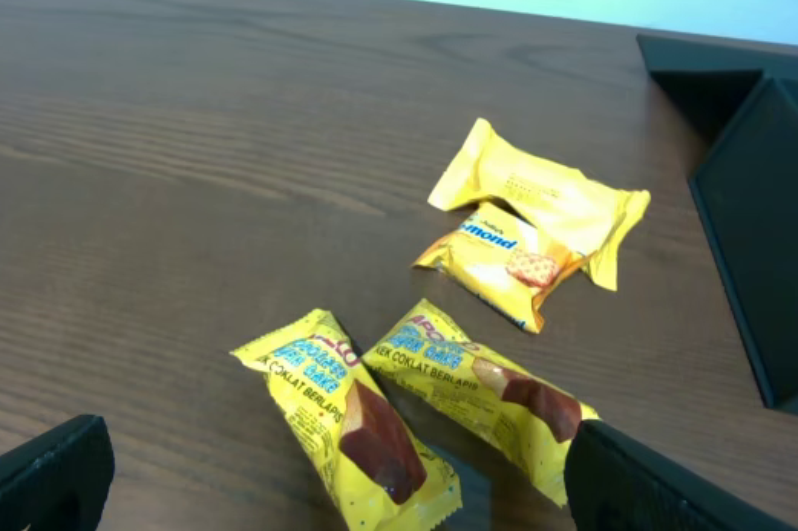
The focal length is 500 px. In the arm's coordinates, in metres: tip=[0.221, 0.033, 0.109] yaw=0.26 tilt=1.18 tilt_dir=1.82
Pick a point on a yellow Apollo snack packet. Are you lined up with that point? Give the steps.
Yellow Apollo snack packet: pixel (582, 211)
Where the gripper would land, going straight down: below the picture
Error right in the picture ≈ 0.142 m
Error up in the picture ≈ 0.172 m
Picture right, in the arm's axes = (cos(yaw), sin(yaw)) = (cos(0.26), sin(0.26)) = (0.966, 0.257)
Picture up, in the arm's axes = (-sin(yaw), cos(yaw)) = (-0.257, 0.966)
Move = error right × picture right + error up × picture up = 0.142 × (0.966, 0.257) + 0.172 × (-0.257, 0.966) = (0.093, 0.203) m
Goal = tip + move = (0.221, 0.033) + (0.093, 0.203) = (0.314, 0.236) m
Distance to move = √(0.093² + 0.203²) = 0.223 m
Lined up (within 0.02 m)? 0.223 ≥ 0.02, so no
